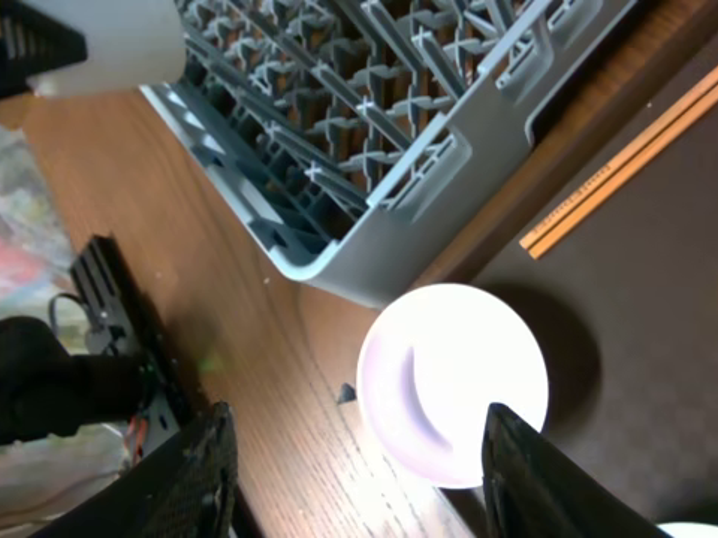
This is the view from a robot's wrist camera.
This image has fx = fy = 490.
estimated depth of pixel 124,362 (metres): 0.459
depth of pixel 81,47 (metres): 0.254
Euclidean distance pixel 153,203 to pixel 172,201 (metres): 0.034
